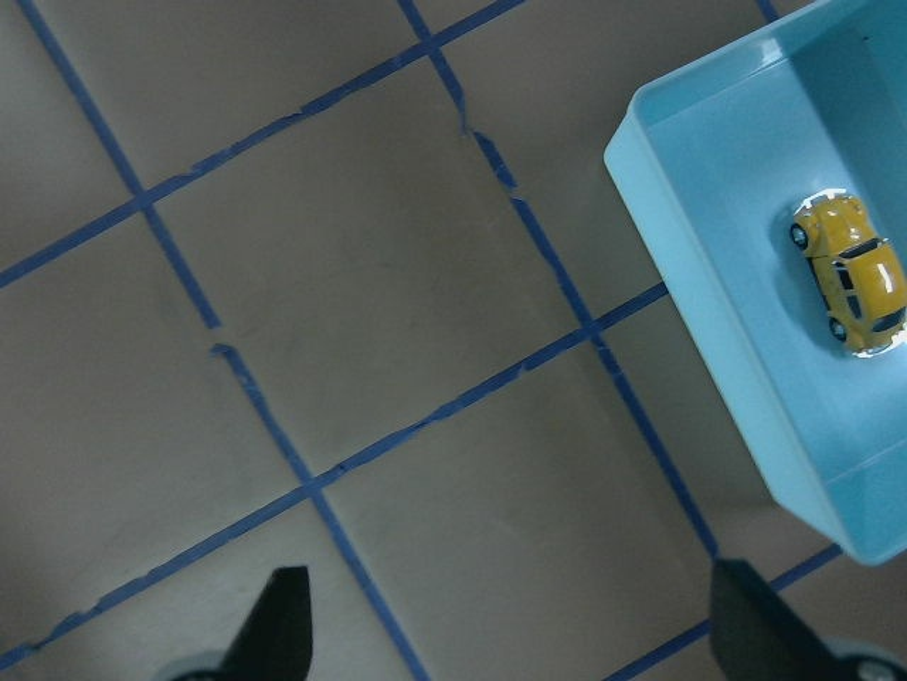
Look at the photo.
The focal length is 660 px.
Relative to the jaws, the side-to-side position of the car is 264 mm to the right.
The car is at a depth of 450 mm.
